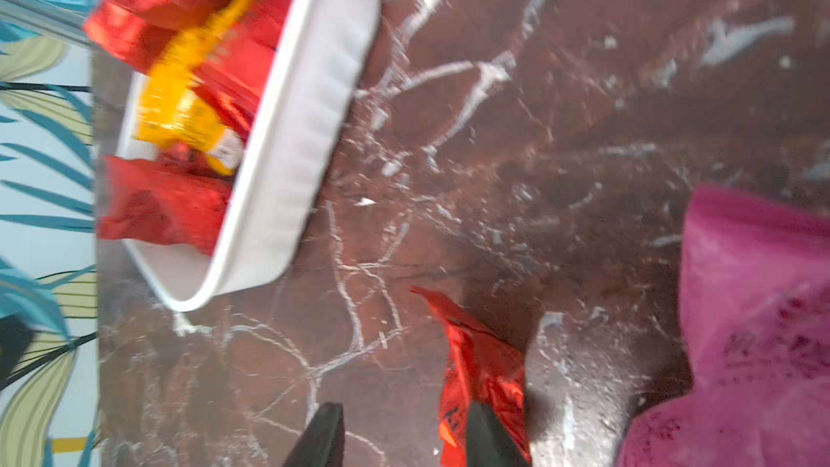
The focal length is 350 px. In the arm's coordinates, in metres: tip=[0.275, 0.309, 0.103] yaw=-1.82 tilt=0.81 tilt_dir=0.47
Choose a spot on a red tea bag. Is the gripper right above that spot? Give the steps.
Red tea bag: at (483, 372)
Where the gripper would land: (477, 373)
Gap right in the picture ≈ 0.001 m
Gap up in the picture ≈ -0.001 m
Picture right, in the arm's axes = (cos(yaw), sin(yaw)) = (cos(-1.82), sin(-1.82)) = (-0.247, -0.969)
Picture up, in the arm's axes = (-sin(yaw), cos(yaw)) = (0.969, -0.247)
Move = gap right × picture right + gap up × picture up = 0.001 × (-0.247, -0.969) + (-0.001) × (0.969, -0.247) = (-0.001, -0.001) m
Target = tip + move = (0.275, 0.309) + (-0.001, -0.001) = (0.274, 0.308) m
Distance to move = √((-0.001)² + (-0.001)²) = 0.001 m
Lined up (within 0.02 m)? 0.001 < 0.02, so yes
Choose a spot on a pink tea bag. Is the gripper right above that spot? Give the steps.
Pink tea bag: at (783, 372)
Where the gripper would land: (477, 373)
Gap right in the picture ≈ 0.085 m
Gap up in the picture ≈ 0.014 m
Picture right, in the arm's axes = (cos(yaw), sin(yaw)) = (cos(-1.82), sin(-1.82)) = (-0.247, -0.969)
Picture up, in the arm's axes = (-sin(yaw), cos(yaw)) = (0.969, -0.247)
Move = gap right × picture right + gap up × picture up = 0.085 × (-0.247, -0.969) + 0.014 × (0.969, -0.247) = (-0.007, -0.086) m
Target = tip + move = (0.275, 0.309) + (-0.007, -0.086) = (0.268, 0.223) m
Distance to move = √((-0.007)² + (-0.086)²) = 0.086 m
Lined up (within 0.02 m)? 0.086 ≥ 0.02, so no
